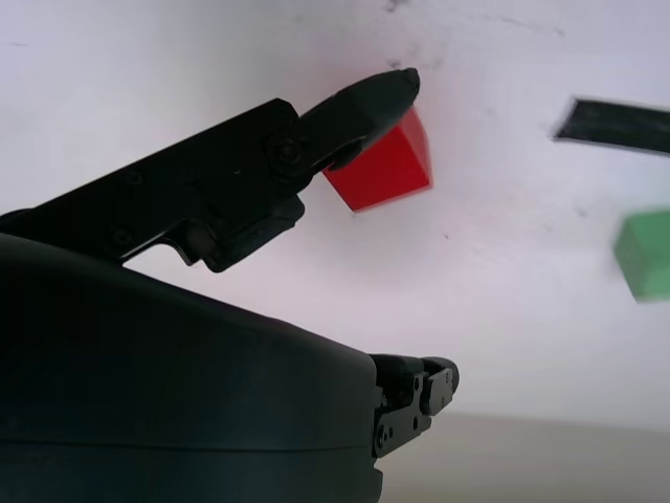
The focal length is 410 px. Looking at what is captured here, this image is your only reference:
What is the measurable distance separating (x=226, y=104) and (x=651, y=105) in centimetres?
24.1

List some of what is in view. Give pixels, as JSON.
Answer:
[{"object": "red block", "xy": [385, 168]}]

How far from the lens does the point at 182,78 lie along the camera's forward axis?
23.2 centimetres

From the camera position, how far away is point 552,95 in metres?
0.22

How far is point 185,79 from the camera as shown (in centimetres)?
23.2

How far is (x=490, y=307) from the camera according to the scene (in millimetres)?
383

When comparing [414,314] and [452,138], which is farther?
[414,314]

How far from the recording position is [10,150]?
0.28 m

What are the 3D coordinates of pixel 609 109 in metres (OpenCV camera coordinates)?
(0.149, -0.080, 0.228)

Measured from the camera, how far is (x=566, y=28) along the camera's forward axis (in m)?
0.20

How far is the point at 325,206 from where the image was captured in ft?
0.98

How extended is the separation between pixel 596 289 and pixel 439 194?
183 mm

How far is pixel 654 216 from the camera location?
0.28 metres

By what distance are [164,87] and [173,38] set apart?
0.03 meters

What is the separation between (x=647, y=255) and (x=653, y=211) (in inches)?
1.27

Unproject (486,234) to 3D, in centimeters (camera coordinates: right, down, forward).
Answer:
(10.7, -1.4, 31.0)

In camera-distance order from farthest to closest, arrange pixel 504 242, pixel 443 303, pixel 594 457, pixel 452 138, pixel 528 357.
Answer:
1. pixel 594 457
2. pixel 528 357
3. pixel 443 303
4. pixel 504 242
5. pixel 452 138

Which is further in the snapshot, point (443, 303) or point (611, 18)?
point (443, 303)
